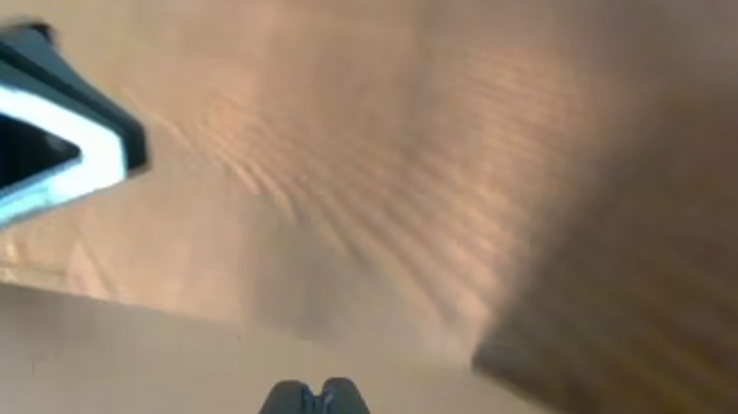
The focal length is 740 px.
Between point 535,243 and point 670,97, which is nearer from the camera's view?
point 670,97

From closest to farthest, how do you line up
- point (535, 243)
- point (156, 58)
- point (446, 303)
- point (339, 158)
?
point (535, 243)
point (446, 303)
point (339, 158)
point (156, 58)

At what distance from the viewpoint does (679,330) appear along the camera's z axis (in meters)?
0.28

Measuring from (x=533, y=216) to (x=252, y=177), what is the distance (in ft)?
0.92

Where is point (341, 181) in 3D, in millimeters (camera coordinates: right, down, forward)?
(-18, -16, 465)

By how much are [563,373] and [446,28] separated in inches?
7.71

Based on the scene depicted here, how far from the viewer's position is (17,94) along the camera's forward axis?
0.22 meters

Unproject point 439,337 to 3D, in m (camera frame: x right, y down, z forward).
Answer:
(0.034, 0.063, 0.371)

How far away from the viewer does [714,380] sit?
0.26m

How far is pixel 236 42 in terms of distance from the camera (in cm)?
64.0

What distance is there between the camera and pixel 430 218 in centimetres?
39.3

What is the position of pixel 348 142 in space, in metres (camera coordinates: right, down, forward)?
(-0.014, -0.041, 0.468)

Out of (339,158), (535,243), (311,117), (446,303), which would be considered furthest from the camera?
(311,117)

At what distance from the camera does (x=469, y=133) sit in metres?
0.38

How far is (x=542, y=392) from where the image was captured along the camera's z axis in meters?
0.32

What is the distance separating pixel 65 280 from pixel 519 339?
2.542ft

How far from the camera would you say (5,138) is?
0.773 ft

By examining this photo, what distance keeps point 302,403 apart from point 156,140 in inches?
28.23

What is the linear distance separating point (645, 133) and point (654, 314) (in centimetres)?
7.0

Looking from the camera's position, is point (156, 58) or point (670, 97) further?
point (156, 58)

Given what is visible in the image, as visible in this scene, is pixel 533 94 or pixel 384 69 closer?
pixel 533 94

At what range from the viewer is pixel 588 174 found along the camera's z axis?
0.32 metres

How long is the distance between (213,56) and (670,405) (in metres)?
0.52
